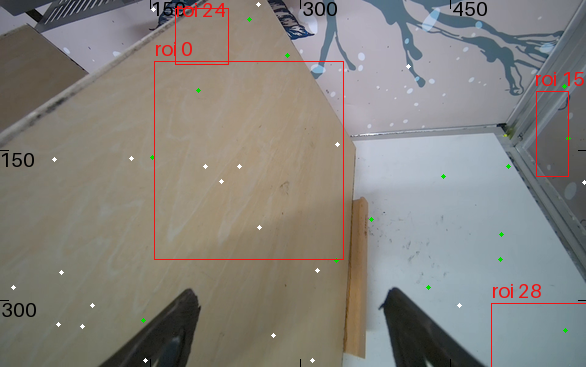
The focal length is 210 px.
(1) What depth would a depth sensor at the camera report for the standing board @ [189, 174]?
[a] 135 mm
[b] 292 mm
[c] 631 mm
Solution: a
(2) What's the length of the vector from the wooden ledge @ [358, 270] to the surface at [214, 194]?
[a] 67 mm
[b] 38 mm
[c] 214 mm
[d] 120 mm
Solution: c
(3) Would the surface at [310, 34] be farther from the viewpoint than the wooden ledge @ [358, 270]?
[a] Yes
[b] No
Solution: a
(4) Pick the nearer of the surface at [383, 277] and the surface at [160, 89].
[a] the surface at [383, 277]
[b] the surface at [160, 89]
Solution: b
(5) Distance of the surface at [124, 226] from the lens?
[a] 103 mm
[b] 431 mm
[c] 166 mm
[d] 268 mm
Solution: a
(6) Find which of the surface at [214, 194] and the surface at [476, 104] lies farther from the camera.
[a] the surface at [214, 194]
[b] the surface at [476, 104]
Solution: b
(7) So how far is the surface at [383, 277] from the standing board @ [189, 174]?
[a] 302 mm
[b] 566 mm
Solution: a
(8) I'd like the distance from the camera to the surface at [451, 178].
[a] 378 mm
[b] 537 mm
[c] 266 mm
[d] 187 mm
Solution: a
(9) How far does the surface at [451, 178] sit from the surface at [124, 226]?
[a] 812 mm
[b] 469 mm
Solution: b
